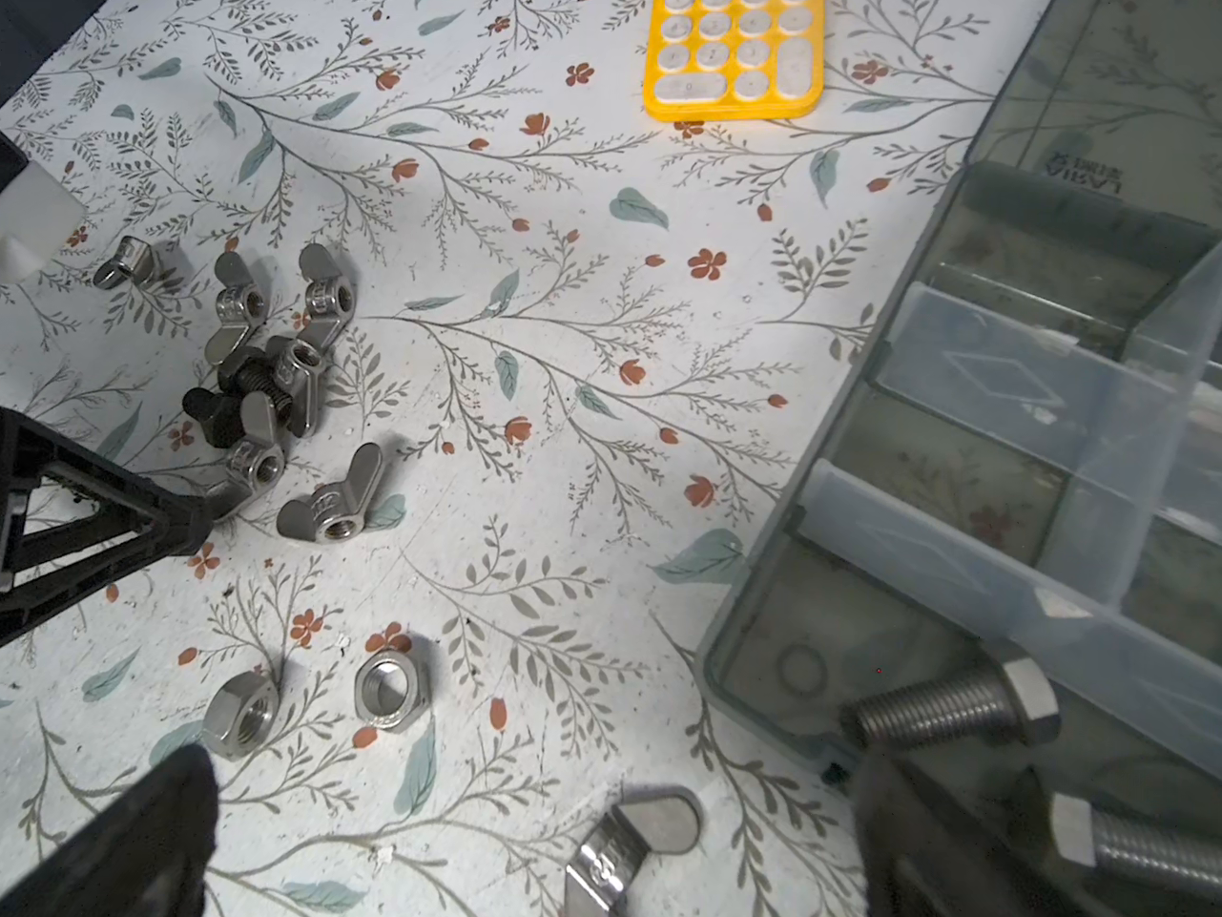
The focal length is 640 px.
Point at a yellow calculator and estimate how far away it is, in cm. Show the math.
Position in the image: (737, 1)
Endpoints: (652, 10), (823, 10)
Size in the image = 823 - 652 = 171 px
Real size ≈ 8.6 cm
Distance from the camera = focal length · real size / size in the image = 640 · 8.6 / 171 = 32.2 cm
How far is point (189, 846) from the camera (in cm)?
8.2
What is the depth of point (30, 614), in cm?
19.5
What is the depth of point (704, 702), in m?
0.214
